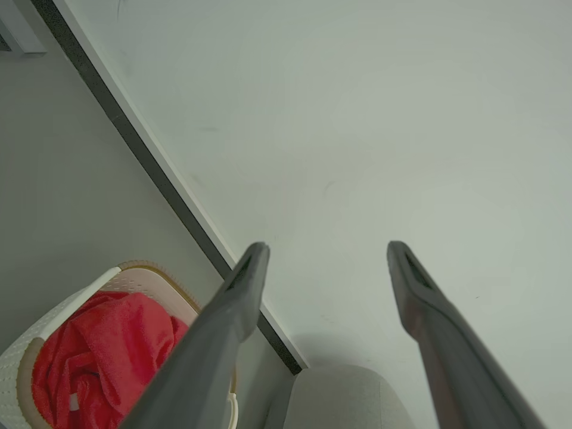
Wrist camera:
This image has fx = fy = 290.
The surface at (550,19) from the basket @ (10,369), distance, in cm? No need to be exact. 84cm
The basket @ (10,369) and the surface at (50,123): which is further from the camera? The surface at (50,123)
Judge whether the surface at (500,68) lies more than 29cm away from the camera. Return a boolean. True
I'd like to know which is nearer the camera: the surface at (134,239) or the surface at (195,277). The surface at (134,239)
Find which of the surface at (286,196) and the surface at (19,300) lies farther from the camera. The surface at (286,196)
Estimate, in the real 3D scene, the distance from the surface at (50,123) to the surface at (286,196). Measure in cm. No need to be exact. 44cm
